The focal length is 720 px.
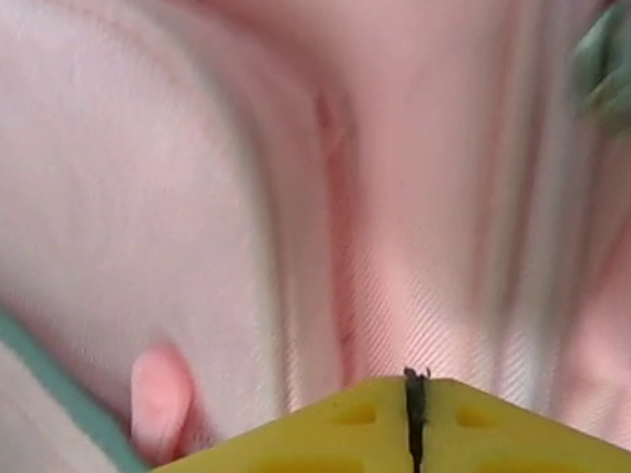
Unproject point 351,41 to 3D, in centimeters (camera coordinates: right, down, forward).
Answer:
(0.6, -3.2, 11.7)

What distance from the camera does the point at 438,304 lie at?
128 millimetres

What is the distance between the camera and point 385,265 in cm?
13.4

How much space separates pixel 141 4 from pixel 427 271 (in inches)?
2.78

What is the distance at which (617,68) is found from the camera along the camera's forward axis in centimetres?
9.1

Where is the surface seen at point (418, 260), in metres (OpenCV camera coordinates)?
(0.018, 0.004, 0.127)

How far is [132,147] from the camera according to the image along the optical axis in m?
0.146

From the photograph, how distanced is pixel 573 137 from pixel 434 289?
0.131ft

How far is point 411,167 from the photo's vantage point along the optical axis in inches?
4.70

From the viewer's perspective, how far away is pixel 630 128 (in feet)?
0.315

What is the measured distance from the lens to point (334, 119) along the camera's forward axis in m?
0.127

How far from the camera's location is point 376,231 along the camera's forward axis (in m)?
0.132

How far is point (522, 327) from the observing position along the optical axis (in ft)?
0.390

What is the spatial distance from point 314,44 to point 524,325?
0.059 m

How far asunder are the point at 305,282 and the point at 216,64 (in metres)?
0.043

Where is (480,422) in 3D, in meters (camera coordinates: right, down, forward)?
(0.018, 0.021, 0.080)

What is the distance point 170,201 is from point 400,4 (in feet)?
0.206
